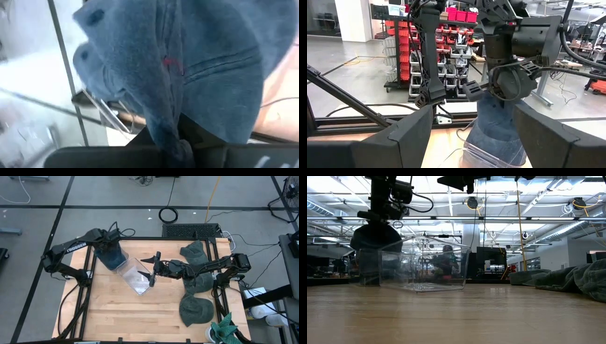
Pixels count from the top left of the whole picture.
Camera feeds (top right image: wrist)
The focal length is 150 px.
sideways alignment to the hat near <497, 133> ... 8.7 centimeters right
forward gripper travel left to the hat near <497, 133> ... 20.9 centimeters
